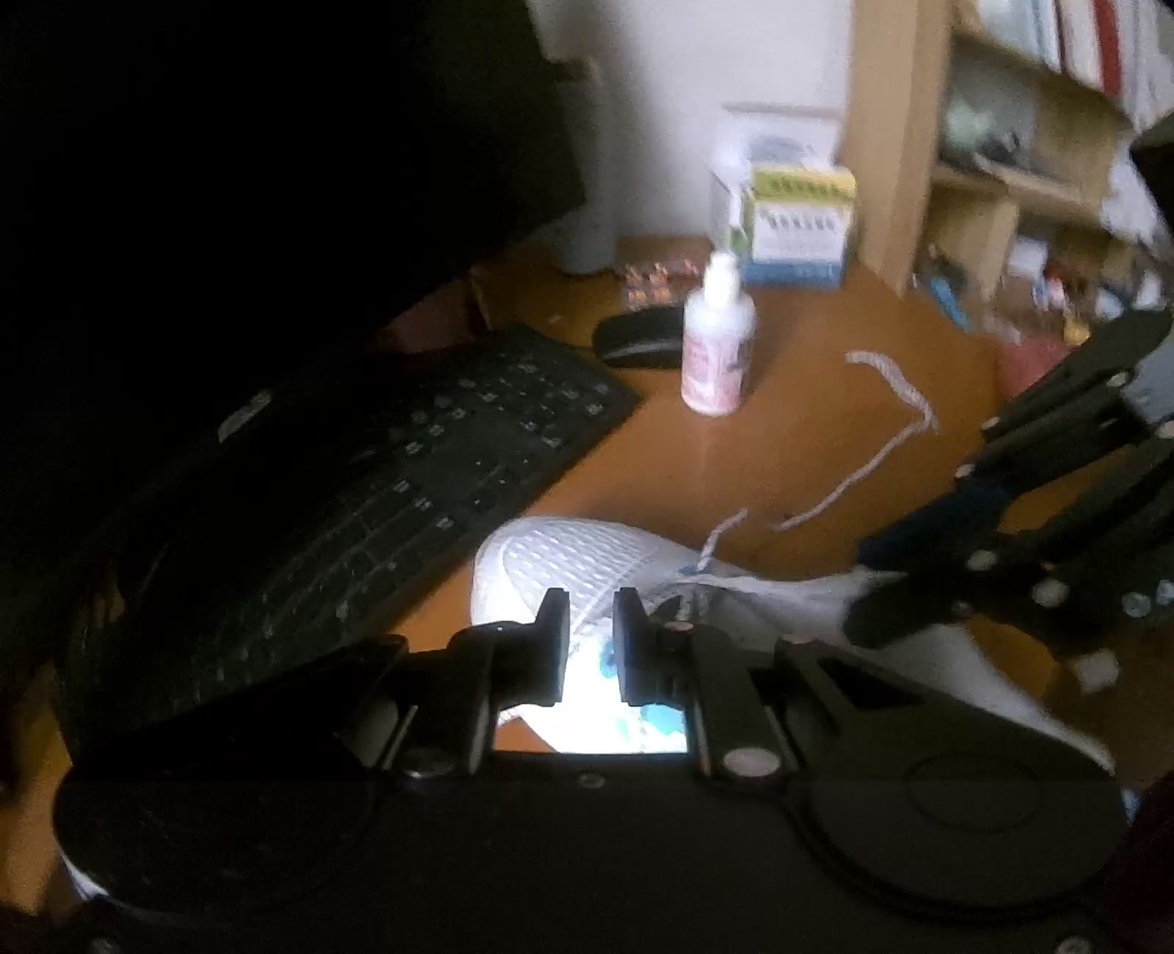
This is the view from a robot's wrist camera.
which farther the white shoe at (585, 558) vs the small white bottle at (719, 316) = The small white bottle
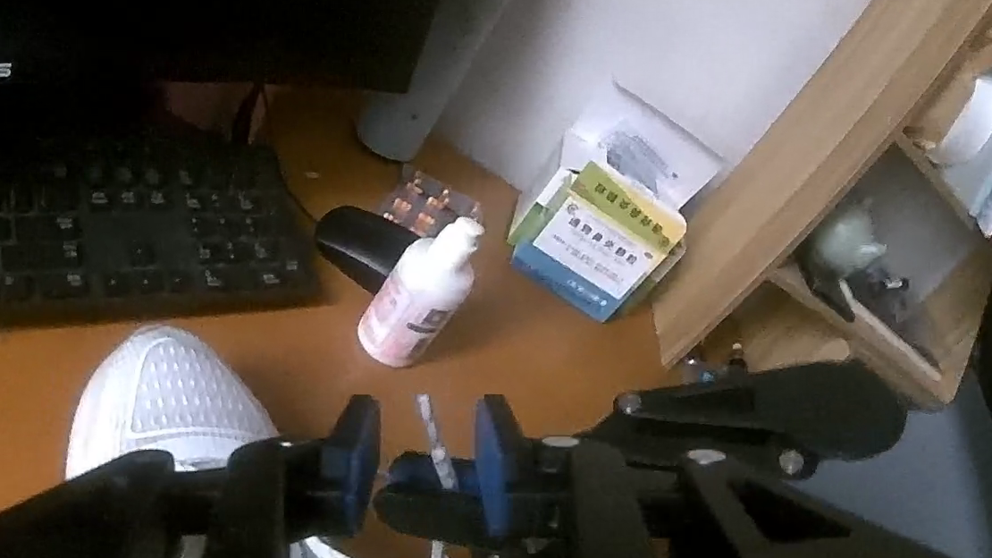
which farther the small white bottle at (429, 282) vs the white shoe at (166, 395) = The small white bottle
